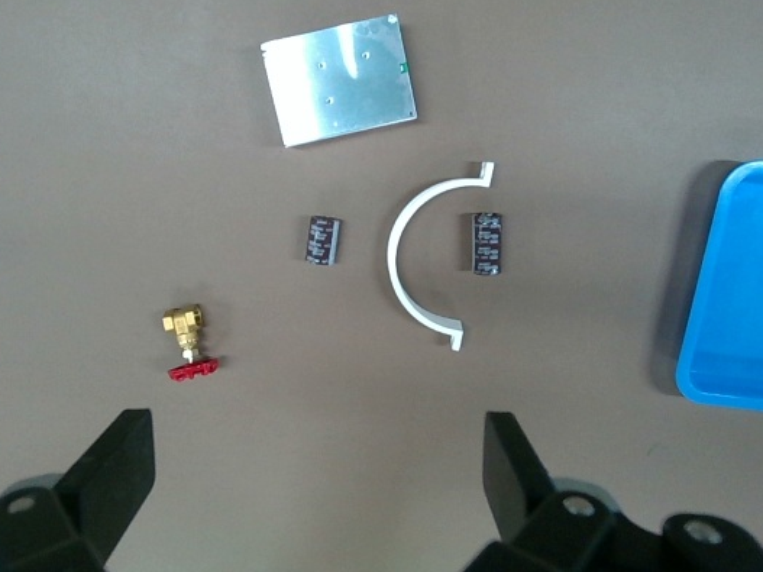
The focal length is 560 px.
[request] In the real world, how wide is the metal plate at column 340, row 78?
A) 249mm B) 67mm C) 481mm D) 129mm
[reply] D) 129mm
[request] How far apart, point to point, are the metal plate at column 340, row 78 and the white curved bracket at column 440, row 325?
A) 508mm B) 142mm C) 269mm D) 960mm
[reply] C) 269mm
